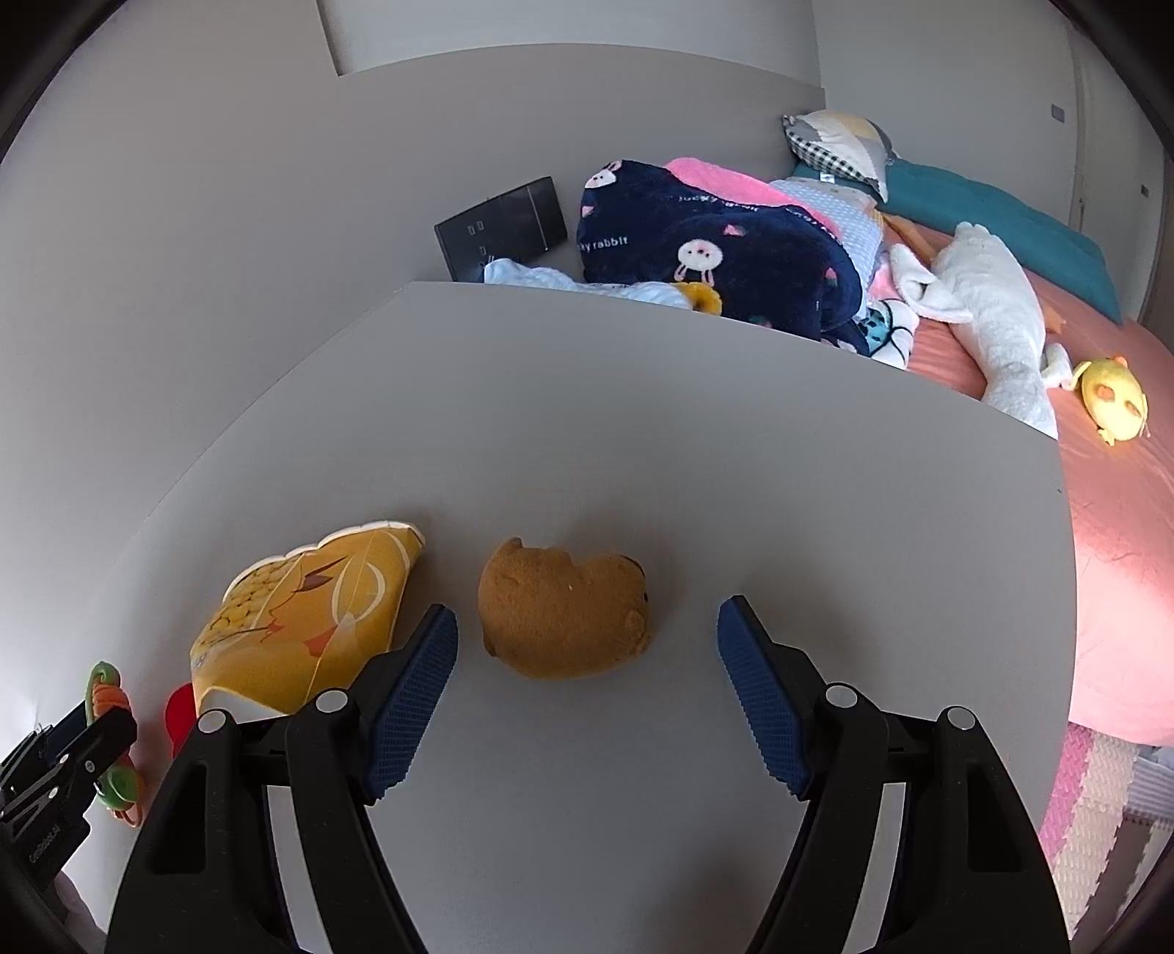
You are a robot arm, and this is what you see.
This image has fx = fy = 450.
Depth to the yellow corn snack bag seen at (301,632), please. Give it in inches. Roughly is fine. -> 4 in
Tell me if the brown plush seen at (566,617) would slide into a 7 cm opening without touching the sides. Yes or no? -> yes
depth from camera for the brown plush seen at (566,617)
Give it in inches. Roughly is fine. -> 4 in
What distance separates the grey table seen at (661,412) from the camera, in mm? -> 182 mm
